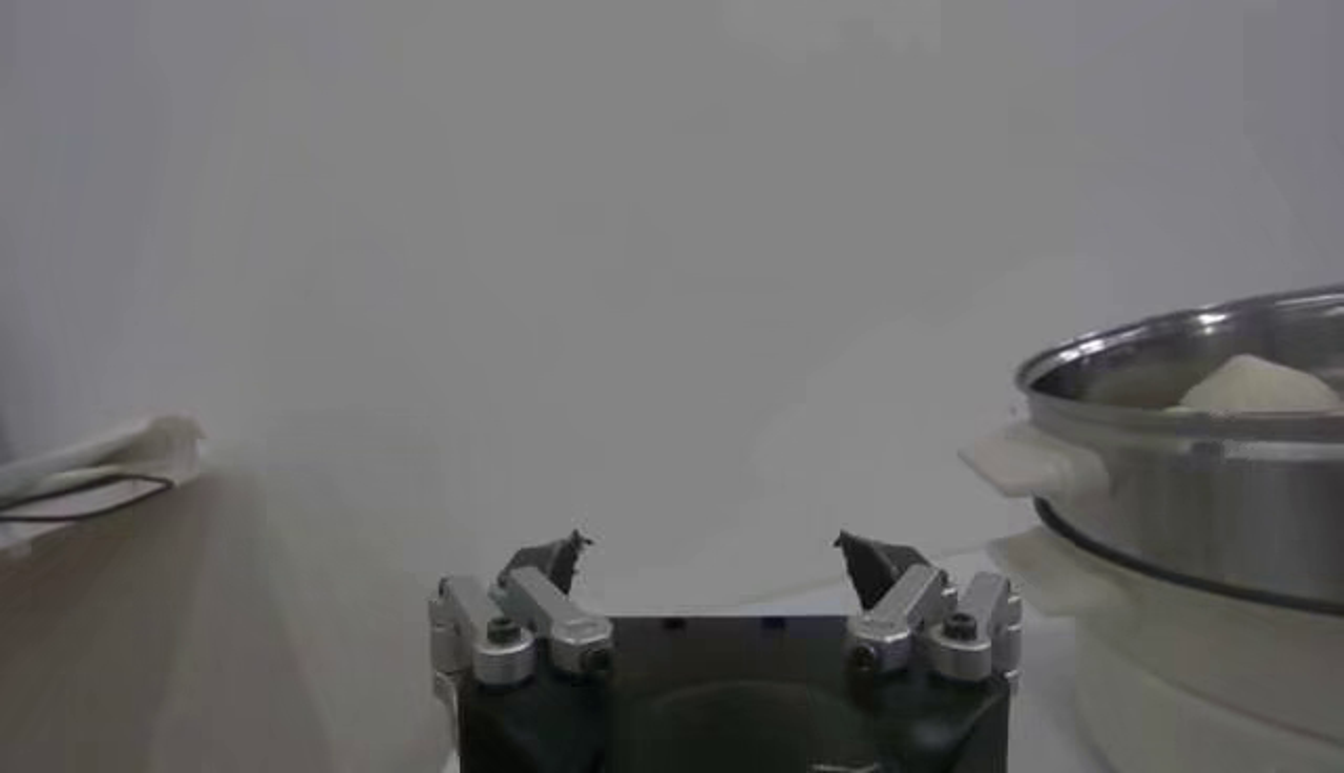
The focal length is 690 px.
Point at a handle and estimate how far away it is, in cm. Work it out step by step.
Position in the image: (1034, 465)
Endpoints: (960, 455), (1102, 466)
Size in the image = √((1102 − 960)² + (466 − 455)²) = 142 px
Actual size ≈ 7.1 cm
Depth = focal length × actual size ÷ size in the image = 690 × 7.1 ÷ 142 = 34.5 cm
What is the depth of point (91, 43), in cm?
57.4
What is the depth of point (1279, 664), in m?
0.26
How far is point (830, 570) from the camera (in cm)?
69.5
